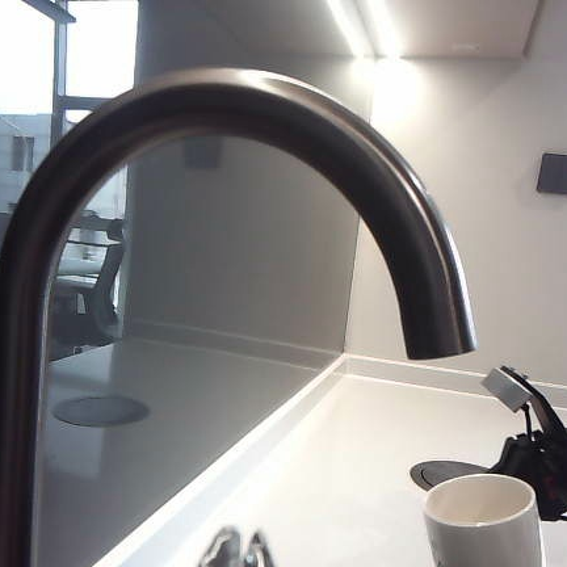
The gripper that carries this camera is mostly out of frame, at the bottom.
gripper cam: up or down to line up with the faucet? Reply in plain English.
Shift up, then it points at the faucet.

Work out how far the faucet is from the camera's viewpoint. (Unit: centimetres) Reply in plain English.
Looks like 20.5 centimeters.

